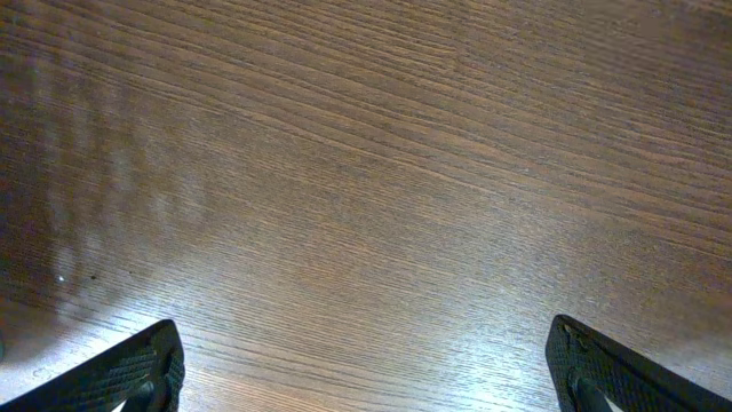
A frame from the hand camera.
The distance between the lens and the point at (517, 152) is 7.5 inches.
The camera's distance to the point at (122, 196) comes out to 8.6 inches.
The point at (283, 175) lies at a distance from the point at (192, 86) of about 2.6 inches.
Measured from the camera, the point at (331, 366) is 9.6 inches away.
